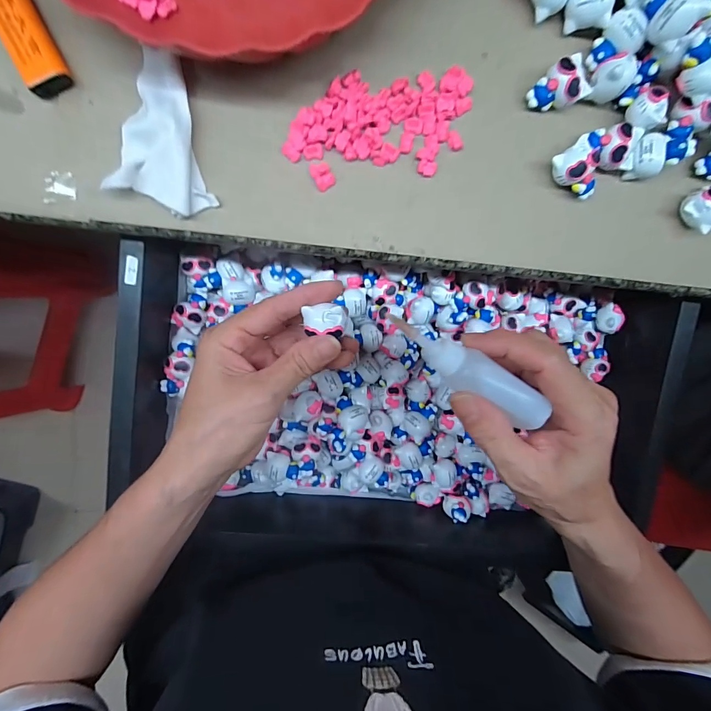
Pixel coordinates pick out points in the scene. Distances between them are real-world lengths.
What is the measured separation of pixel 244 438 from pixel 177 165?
164 millimetres

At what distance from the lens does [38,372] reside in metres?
0.79

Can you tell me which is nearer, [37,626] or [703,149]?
[37,626]

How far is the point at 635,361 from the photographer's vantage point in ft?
1.15

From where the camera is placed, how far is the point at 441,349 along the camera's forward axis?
190mm

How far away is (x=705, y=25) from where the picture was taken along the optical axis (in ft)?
0.73

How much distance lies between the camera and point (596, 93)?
0.24 meters

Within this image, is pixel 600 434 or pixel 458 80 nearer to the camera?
pixel 600 434

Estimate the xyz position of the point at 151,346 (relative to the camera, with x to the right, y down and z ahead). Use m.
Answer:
(-0.171, -0.007, 0.318)

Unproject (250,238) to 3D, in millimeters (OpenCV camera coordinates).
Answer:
(-68, -76, 248)

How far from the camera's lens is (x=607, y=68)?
0.755 feet

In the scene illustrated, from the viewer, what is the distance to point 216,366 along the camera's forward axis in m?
0.21

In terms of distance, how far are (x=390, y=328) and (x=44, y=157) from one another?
25.8cm

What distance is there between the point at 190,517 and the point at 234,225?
18.5 centimetres

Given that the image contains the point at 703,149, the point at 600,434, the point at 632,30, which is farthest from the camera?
the point at 703,149

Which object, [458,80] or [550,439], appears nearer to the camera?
[550,439]

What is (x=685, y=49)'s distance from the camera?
0.23 meters

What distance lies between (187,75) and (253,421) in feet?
0.69

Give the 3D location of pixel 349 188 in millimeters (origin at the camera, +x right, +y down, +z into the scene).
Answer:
(-4, -108, 246)

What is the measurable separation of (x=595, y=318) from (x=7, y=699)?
0.51 meters

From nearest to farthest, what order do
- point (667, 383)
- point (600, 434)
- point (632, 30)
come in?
point (600, 434) < point (632, 30) < point (667, 383)

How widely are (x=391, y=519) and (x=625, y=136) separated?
0.36 m

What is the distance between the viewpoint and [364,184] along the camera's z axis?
0.25m
